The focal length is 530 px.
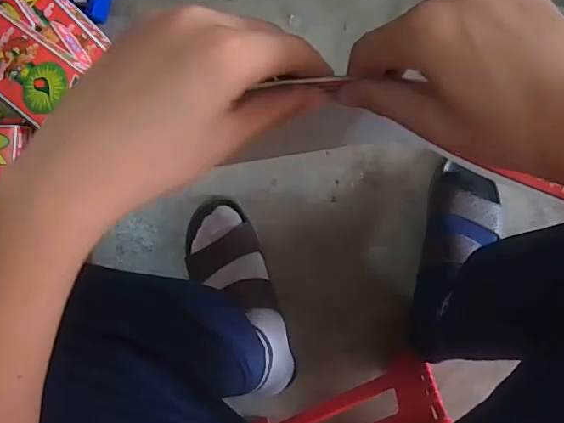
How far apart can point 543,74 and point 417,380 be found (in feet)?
1.679

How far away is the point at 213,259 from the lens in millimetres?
691

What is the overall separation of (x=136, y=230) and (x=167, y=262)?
2.60 inches

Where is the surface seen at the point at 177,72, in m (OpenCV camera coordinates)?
(-0.040, -0.055, 0.197)

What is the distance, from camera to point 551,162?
19.4cm

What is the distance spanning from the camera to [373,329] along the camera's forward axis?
2.333ft

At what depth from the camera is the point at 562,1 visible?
66.6 centimetres

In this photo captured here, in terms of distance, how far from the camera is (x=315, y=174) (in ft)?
2.282

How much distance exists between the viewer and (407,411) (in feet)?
1.863

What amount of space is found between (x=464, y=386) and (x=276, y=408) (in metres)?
0.273

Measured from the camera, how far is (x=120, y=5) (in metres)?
0.691

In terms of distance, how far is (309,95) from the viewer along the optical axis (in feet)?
0.860

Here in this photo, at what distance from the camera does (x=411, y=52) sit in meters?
0.203

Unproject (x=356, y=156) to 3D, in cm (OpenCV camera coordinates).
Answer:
(9.7, -7.4, 68.5)

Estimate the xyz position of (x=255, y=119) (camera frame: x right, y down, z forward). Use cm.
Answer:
(-1.2, -4.2, 23.9)
